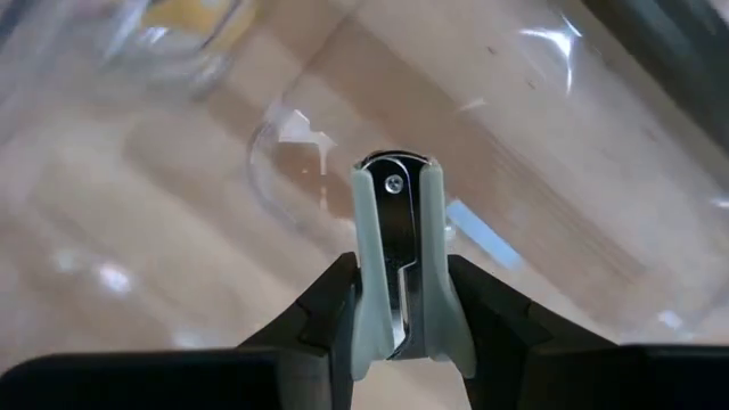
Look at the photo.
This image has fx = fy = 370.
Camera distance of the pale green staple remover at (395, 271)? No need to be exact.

4 inches

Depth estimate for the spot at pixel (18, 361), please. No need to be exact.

8 inches

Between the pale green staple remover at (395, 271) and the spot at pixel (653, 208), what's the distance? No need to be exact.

6 inches

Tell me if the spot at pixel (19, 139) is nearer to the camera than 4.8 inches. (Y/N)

N

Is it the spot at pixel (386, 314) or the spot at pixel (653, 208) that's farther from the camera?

the spot at pixel (653, 208)

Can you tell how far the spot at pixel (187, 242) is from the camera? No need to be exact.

7 inches

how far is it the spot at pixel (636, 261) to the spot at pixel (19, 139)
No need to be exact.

12 inches

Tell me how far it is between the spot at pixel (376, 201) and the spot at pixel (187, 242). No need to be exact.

5 inches

